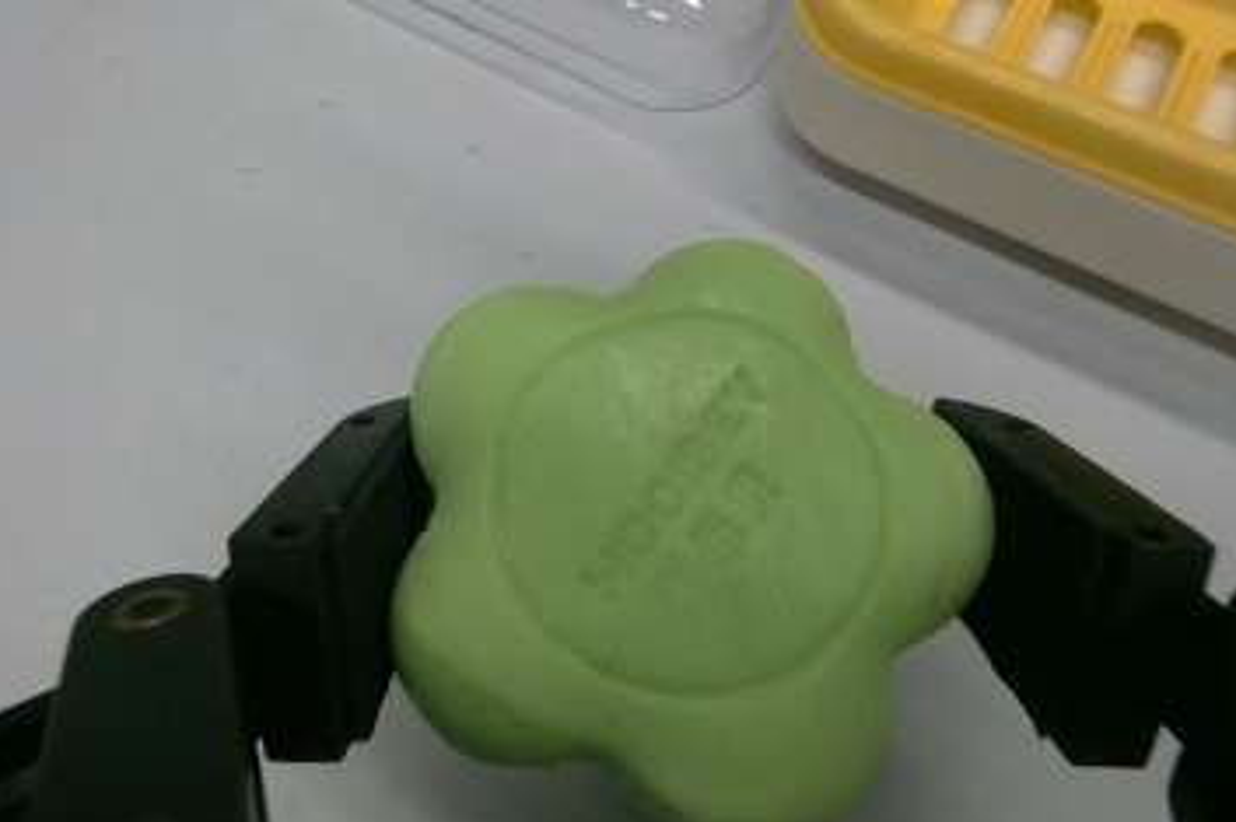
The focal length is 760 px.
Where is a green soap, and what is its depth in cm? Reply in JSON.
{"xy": [709, 533], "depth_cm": 6.8}
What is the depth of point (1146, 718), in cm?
7.0
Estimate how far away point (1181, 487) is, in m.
0.131
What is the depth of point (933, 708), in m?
0.118
